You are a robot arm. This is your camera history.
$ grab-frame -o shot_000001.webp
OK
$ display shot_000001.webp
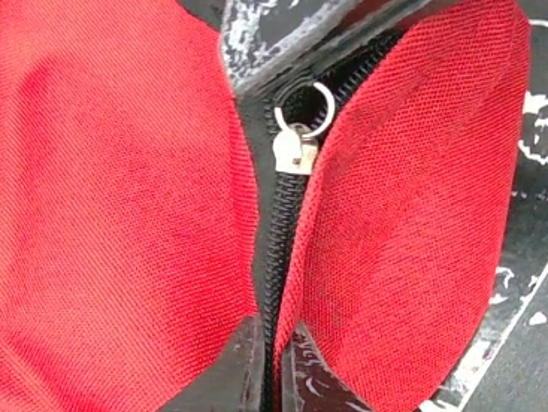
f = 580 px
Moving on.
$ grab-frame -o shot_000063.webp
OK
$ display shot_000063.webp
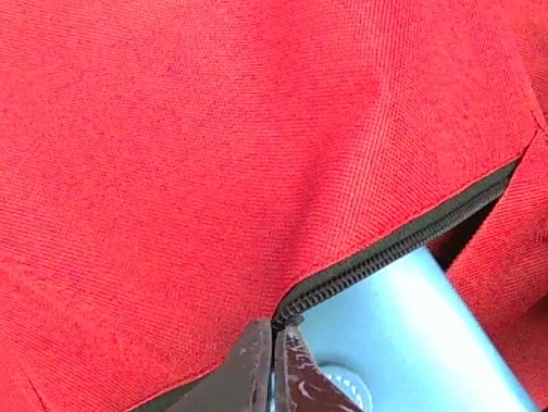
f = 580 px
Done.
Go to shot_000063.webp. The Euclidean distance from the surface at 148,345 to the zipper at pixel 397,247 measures 4 in.
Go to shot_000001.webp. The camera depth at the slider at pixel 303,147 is 5 in.
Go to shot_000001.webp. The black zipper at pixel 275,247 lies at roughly 5 in from the camera.
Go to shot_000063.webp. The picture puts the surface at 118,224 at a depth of 9 in.
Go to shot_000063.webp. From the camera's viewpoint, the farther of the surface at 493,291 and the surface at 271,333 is the surface at 493,291.
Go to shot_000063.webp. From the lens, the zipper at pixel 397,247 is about 6 in away.
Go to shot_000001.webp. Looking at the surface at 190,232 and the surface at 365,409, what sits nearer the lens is the surface at 365,409.
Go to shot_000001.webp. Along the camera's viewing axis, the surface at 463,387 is 7 in out.
